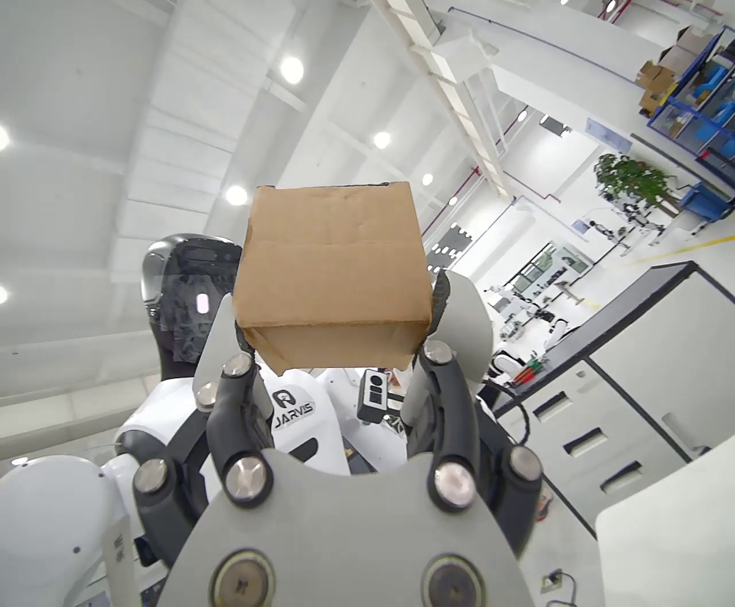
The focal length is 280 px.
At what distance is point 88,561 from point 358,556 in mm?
362

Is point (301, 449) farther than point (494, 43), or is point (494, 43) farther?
point (494, 43)

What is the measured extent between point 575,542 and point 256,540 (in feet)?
7.738

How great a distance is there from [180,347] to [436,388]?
48.2cm

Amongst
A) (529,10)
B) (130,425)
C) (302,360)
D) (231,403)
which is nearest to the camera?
(231,403)

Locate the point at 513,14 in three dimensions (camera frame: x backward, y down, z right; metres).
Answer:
(-3.916, -4.425, 2.522)

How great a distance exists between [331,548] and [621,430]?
111.7cm

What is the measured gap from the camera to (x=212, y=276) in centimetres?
47.7

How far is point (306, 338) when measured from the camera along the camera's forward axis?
0.106 m

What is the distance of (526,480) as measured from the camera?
0.208 feet

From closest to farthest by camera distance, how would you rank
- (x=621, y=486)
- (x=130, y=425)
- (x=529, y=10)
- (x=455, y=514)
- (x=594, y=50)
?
(x=455, y=514), (x=130, y=425), (x=621, y=486), (x=594, y=50), (x=529, y=10)

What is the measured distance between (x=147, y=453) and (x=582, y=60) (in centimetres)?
593.9

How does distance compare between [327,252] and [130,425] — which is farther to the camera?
[130,425]

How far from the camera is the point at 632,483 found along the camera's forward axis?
28.93 inches

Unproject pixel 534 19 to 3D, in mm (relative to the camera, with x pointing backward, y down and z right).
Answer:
(-3782, -4225, 2770)

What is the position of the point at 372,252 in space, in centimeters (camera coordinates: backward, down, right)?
(-11.1, -1.7, 0.7)

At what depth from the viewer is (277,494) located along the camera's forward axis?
0.182 feet

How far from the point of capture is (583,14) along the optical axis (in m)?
3.432

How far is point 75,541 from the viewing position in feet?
0.724

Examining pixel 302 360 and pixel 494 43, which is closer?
pixel 302 360

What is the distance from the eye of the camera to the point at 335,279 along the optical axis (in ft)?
0.347

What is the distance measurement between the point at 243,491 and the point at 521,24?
630.0cm

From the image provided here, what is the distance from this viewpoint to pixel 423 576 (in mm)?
45
